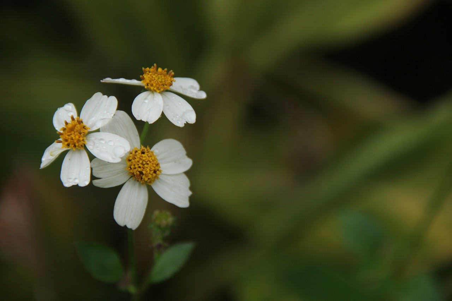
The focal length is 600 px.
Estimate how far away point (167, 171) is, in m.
0.177
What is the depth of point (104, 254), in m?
0.190
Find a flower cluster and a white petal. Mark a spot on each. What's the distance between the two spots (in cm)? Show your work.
Flower cluster: at (127, 144), depth ≈ 16.6 cm
White petal: at (130, 204), depth ≈ 16.9 cm
Gap across the image ≈ 1.7 cm
Depth gap = 16.9 − 16.6 = 0.3 cm
Distance = √(gap across the image² + depth gap²) = √(1.7² + 0.3²) = 1.7 cm
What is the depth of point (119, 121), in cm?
17.0
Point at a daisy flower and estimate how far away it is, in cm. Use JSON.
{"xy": [142, 173], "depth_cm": 17.0}
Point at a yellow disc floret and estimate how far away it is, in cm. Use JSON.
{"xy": [143, 165], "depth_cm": 17.0}
